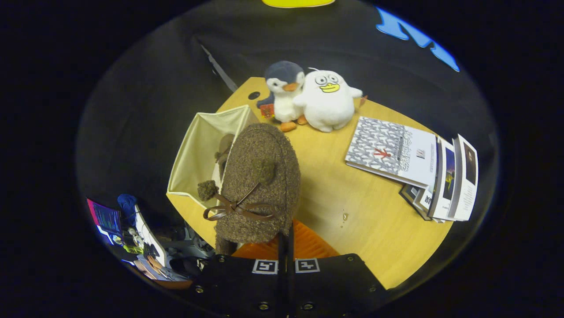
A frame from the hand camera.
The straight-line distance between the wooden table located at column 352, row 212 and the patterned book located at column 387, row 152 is 19 cm.
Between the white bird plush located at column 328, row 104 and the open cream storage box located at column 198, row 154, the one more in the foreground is the white bird plush.
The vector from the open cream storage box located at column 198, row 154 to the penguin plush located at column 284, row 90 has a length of 32 cm.
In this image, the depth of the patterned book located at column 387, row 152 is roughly 29 cm.
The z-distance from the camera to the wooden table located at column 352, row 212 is 32 cm.
